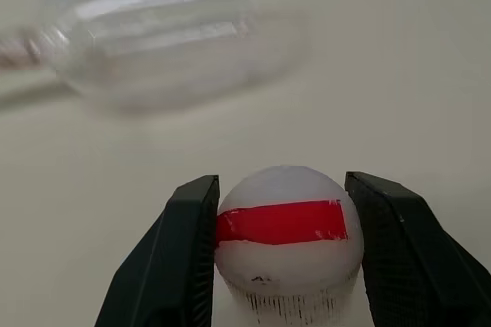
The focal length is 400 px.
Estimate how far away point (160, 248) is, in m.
0.07
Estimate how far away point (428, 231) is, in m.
0.07
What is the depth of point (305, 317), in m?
0.08
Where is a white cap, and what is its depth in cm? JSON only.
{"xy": [288, 245], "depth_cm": 7.4}
